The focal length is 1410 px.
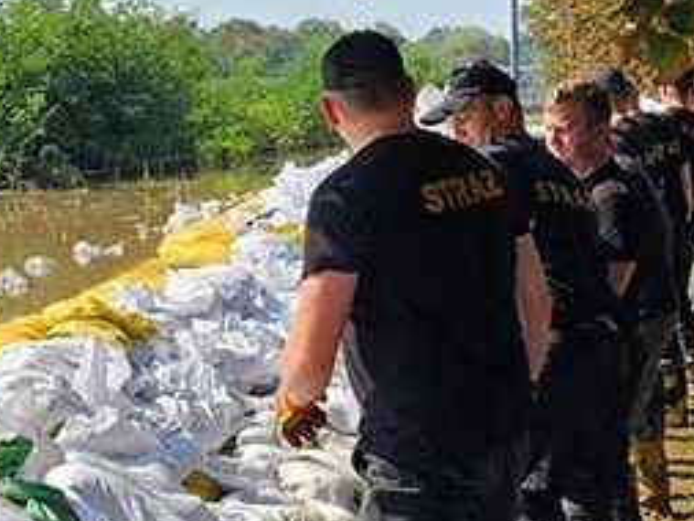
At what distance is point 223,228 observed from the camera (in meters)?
11.2

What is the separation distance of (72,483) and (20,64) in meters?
22.1

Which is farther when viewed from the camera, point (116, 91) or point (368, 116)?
point (116, 91)

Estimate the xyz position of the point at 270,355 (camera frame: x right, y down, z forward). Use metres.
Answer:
(-0.32, 0.39, 5.88)

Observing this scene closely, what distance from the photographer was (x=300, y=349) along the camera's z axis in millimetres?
2272

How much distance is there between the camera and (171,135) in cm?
2692

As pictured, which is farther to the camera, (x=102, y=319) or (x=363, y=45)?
(x=102, y=319)

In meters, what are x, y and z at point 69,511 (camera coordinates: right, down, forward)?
(-0.69, 0.62, 3.48)

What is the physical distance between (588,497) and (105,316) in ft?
9.20

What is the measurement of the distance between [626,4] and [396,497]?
0.98 meters

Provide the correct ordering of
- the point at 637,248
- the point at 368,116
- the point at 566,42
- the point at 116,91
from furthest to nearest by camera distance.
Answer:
1. the point at 116,91
2. the point at 566,42
3. the point at 637,248
4. the point at 368,116

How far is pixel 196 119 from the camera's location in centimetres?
2797

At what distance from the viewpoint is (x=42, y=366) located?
15.5ft

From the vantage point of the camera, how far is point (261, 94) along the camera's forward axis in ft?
114

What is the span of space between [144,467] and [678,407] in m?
2.70

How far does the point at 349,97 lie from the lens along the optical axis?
237 cm

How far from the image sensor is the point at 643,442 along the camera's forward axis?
4.42 m

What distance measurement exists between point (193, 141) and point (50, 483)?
963 inches

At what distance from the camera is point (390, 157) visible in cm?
232

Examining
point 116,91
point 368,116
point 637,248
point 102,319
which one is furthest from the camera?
point 116,91

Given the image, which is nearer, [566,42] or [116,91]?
[566,42]

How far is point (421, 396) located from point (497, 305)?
0.22m

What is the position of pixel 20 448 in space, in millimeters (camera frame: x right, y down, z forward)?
(-869, 500, 3711)
